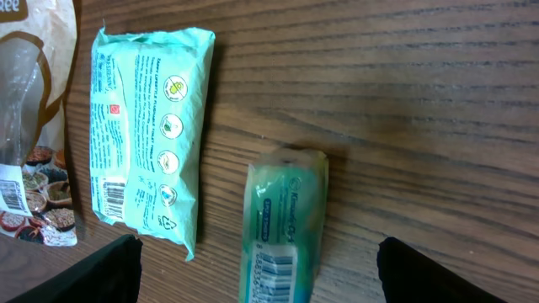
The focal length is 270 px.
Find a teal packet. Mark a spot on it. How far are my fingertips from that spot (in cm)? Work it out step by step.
Where the fingertips would meet: pixel (266, 250), depth ≈ 9.5 cm
Teal packet: pixel (150, 66), depth ≈ 13.9 cm
Ahead = object depth - fingertip depth = 13.9 - 9.5 = 4.4 cm
Right of the fingertips ≈ -5.9 cm
Down from the fingertips ≈ -7.7 cm
Total distance = sqrt(ahead^2 + right^2 + down^2) = sqrt(4.4^2 + (-5.9)^2 + (-7.7)^2) = 10.7 cm
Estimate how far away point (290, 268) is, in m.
0.093
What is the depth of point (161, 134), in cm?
14.2
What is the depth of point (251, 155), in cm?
15.1
